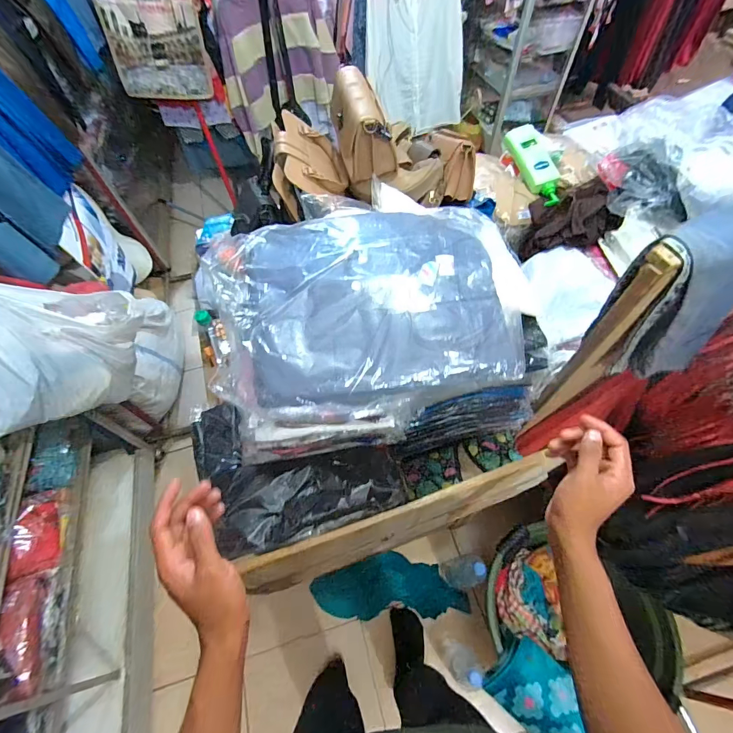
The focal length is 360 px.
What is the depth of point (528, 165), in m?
0.875
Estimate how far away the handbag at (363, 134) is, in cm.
72.1
